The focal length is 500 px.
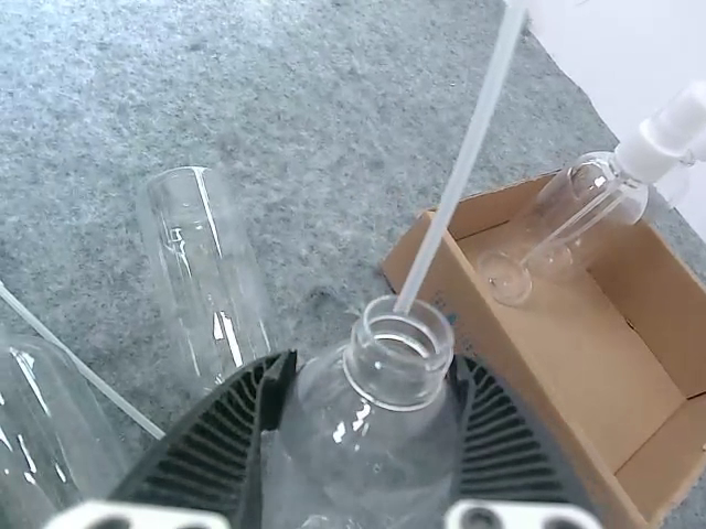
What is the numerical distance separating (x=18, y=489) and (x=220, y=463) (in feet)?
0.406

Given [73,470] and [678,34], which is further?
[678,34]

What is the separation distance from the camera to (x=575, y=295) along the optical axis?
12.51 inches

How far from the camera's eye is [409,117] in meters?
0.352

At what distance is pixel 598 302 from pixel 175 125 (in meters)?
0.277

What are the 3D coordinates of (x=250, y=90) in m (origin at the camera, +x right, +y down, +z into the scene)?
(-0.069, -0.107, 0.305)

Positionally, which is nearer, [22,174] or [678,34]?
[22,174]

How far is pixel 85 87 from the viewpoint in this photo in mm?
260

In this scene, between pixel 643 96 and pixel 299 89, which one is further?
pixel 643 96

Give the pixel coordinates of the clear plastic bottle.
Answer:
[376, 441]

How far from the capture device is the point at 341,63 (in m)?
0.355

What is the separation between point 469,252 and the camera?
30.1 cm

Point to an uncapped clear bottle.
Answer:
(203,276)

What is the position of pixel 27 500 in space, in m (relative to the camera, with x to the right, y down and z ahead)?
(-0.112, 0.078, 0.164)

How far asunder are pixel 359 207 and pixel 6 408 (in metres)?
0.187

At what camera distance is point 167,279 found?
0.728ft

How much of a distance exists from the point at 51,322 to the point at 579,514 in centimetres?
19.7

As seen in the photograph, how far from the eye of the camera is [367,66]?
1.199 feet

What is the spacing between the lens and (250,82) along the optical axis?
1.014 feet
